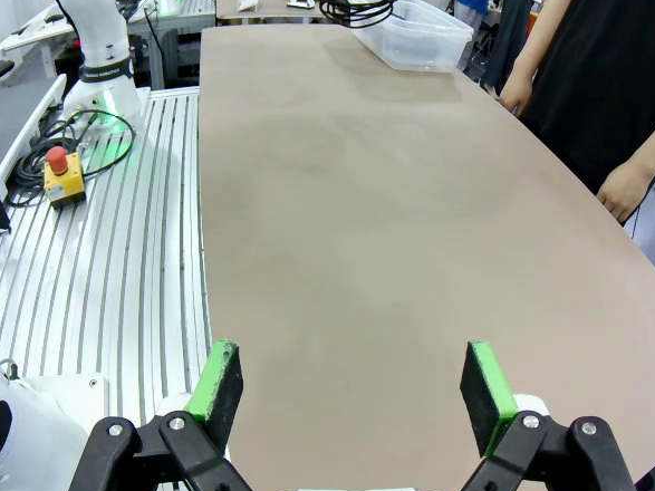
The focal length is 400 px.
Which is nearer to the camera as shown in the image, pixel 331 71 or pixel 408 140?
pixel 408 140

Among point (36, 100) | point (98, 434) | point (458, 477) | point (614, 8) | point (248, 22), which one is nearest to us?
point (98, 434)

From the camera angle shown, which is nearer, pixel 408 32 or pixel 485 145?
pixel 485 145

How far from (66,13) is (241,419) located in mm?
846

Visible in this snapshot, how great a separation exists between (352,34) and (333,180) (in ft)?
2.272

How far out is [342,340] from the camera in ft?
1.135

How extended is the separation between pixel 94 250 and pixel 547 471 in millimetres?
655

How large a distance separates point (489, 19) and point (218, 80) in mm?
3819

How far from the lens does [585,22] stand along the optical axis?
0.621 meters

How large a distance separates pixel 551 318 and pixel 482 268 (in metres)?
0.096

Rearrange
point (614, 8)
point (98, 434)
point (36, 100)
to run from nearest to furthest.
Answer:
point (98, 434) → point (614, 8) → point (36, 100)

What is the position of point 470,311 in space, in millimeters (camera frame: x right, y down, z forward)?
(141, 66, 380)

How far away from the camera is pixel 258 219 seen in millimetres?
444

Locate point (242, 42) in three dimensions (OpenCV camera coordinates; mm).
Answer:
(-205, -483, 869)

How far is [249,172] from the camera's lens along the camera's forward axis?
0.503 meters

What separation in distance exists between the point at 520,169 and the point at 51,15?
8.310 feet

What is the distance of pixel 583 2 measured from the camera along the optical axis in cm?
60.5

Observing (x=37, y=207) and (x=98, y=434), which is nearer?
(x=98, y=434)

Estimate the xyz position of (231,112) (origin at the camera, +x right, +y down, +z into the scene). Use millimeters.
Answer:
(-155, -214, 614)

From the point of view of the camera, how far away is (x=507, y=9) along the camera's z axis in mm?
2611

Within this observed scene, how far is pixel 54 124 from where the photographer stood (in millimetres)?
790

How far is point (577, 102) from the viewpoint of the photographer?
0.689 metres

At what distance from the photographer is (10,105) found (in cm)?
79.6
